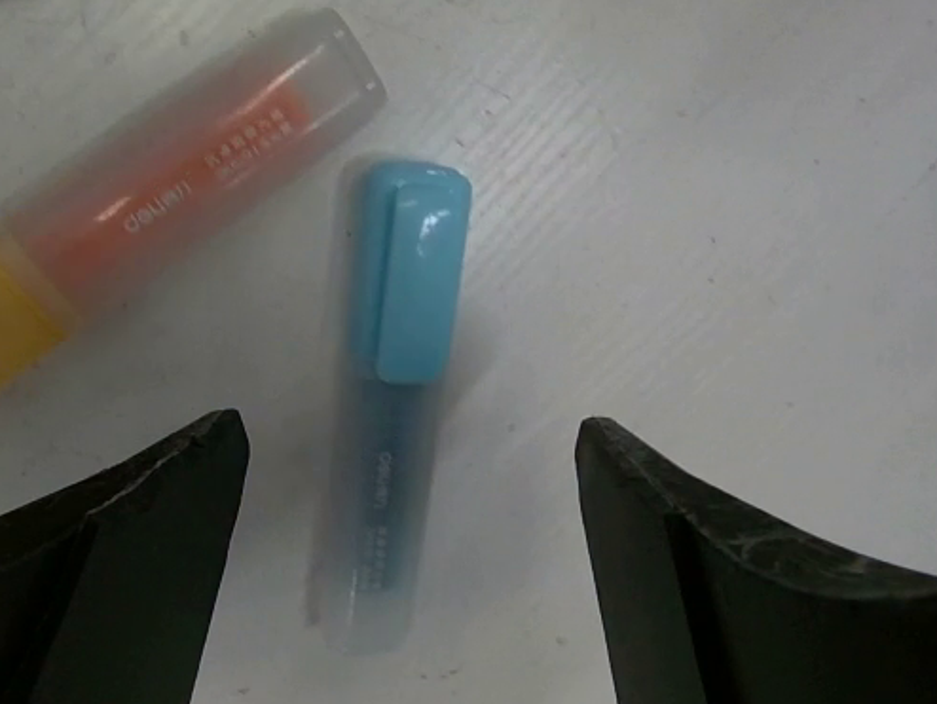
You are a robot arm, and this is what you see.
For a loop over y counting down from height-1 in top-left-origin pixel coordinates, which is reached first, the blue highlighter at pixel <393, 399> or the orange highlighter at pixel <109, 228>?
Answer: the blue highlighter
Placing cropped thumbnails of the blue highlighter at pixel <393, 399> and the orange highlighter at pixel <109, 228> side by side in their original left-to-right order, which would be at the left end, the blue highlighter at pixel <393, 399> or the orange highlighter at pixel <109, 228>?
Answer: the orange highlighter
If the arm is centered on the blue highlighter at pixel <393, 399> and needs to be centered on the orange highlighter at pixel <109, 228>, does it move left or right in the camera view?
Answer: left
